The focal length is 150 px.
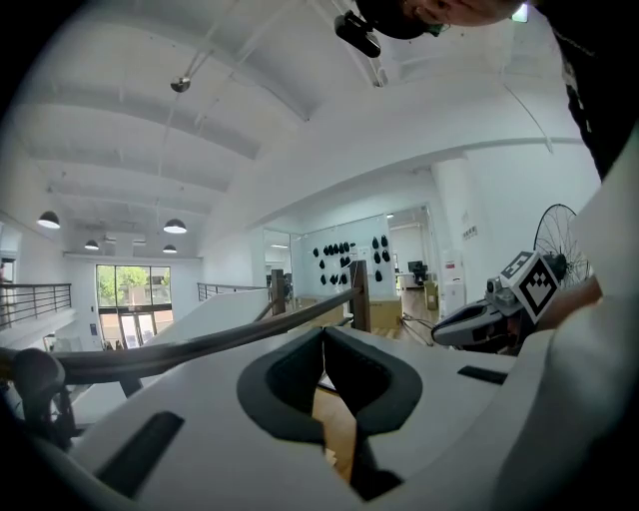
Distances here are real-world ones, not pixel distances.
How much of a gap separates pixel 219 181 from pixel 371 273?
4.382 meters

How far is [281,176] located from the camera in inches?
83.98

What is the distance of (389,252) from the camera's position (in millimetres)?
3007

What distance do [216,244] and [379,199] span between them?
4.739 metres

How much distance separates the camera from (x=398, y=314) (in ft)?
8.044

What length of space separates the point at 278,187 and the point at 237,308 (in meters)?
1.848

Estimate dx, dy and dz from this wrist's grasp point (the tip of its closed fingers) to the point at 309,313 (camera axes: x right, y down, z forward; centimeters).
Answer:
(-7.0, 26.3, 66.0)

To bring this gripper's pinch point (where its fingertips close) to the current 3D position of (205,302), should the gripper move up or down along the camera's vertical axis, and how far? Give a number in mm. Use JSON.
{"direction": "down", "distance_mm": 508}

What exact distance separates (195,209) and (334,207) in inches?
165.73

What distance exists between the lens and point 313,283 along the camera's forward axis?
159.76 inches

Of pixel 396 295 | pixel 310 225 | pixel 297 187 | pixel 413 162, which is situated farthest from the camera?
pixel 310 225

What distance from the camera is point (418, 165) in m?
1.193

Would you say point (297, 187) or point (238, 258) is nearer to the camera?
point (297, 187)

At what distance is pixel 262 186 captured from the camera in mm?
2425

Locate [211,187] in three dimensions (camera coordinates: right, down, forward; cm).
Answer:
(-273.7, -169.0, 310.8)

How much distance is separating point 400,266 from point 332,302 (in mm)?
5884

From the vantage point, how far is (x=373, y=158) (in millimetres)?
1313

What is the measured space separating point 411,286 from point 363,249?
376.7 centimetres

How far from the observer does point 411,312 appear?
10.096ft

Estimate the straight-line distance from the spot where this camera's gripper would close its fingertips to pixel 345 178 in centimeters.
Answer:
165.2

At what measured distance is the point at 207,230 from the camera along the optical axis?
13.906 ft

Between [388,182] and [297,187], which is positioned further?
[388,182]

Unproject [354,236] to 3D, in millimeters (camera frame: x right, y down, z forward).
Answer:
(804, -434, 3469)

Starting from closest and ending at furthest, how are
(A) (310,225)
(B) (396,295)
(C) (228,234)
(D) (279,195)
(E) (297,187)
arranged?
1. (E) (297,187)
2. (D) (279,195)
3. (B) (396,295)
4. (C) (228,234)
5. (A) (310,225)

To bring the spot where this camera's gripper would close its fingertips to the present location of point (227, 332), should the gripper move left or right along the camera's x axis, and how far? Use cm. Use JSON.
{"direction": "left", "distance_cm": 32.3}

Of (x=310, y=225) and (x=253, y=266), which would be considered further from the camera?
(x=310, y=225)

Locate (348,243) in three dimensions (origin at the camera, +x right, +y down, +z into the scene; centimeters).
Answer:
(67.4, -27.4, 354.4)
